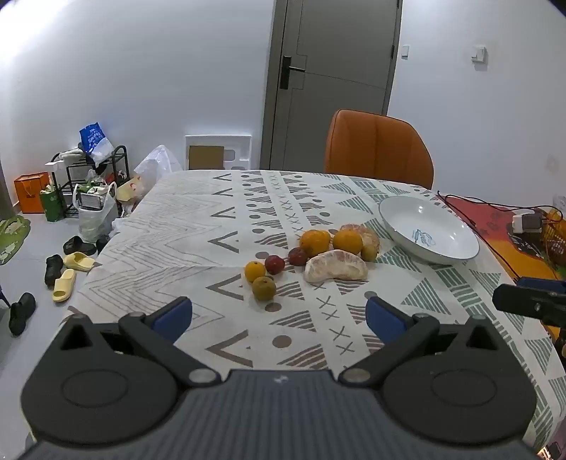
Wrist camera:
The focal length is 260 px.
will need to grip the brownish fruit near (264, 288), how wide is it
Roughly 0.027m
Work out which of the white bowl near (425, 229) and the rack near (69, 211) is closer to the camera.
The white bowl
